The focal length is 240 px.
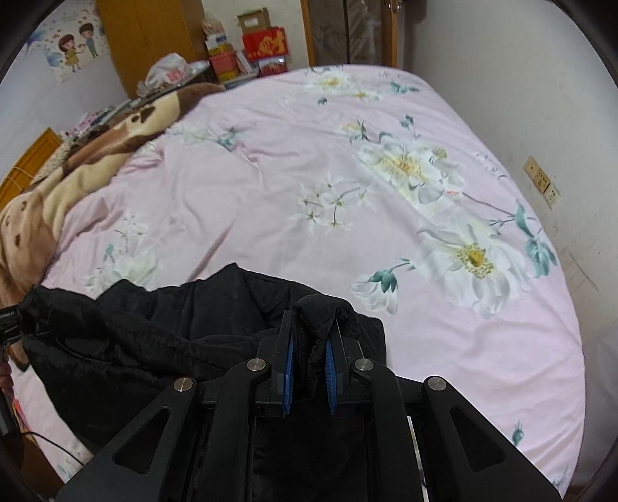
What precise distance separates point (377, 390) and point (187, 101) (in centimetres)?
104.6

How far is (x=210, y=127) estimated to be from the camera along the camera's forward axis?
23.97 inches

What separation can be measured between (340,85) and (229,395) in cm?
88.0

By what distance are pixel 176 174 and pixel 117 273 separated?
0.253 metres

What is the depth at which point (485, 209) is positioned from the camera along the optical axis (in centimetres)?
28.4

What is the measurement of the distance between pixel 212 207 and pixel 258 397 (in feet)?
1.287

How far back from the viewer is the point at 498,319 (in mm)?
219

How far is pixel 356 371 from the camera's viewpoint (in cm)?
7.5

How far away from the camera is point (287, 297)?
266 mm

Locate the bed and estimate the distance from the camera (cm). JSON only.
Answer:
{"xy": [270, 162], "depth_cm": 43.8}

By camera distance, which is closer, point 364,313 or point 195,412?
point 195,412

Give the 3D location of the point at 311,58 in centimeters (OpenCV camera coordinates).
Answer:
(3.7, -208.5, 181.9)

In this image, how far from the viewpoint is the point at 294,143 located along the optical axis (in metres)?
0.456

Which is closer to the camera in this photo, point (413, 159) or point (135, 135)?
point (413, 159)

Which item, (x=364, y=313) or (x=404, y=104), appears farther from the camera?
(x=404, y=104)

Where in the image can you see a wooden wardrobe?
[151, 34]

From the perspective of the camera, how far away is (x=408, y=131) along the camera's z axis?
0.414m

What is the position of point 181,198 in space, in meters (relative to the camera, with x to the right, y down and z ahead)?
(-0.257, -0.125, 0.425)

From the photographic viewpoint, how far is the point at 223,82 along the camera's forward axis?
67.02 inches
